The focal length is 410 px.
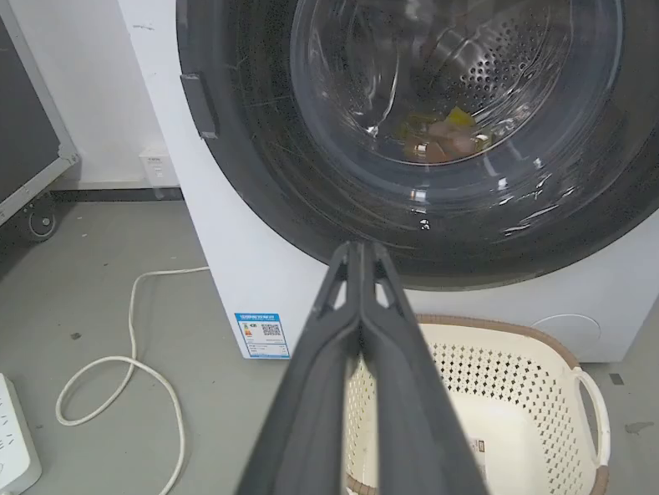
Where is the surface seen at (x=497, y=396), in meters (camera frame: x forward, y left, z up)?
(0.596, -0.251, -0.224)

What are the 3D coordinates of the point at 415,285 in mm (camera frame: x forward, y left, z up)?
(489, -104, -47)

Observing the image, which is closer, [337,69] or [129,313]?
[337,69]

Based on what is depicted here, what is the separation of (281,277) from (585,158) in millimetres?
392

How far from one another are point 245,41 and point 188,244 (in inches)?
29.22

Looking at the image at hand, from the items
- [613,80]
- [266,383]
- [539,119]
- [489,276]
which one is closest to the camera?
[613,80]

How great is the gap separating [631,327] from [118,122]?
1199 millimetres

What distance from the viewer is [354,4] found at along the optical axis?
1.214 feet

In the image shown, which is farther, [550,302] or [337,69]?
[550,302]

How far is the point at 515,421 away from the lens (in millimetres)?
577

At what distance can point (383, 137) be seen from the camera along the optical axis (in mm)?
455

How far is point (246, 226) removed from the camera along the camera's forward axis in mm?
519

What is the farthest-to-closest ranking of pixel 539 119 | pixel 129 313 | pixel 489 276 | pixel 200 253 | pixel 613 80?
1. pixel 200 253
2. pixel 129 313
3. pixel 489 276
4. pixel 539 119
5. pixel 613 80

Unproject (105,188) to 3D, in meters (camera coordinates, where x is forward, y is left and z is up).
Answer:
(1.219, 0.640, 0.170)

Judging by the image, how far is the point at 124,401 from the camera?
71.1 cm

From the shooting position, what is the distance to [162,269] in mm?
972

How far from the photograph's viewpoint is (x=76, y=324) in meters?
0.871

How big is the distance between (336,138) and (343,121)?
0.066 ft

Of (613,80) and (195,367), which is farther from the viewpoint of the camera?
(195,367)

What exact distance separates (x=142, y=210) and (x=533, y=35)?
43.58 inches

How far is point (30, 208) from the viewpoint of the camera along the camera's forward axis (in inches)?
42.64

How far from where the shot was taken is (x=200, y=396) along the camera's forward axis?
2.287ft

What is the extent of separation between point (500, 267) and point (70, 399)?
0.730 m
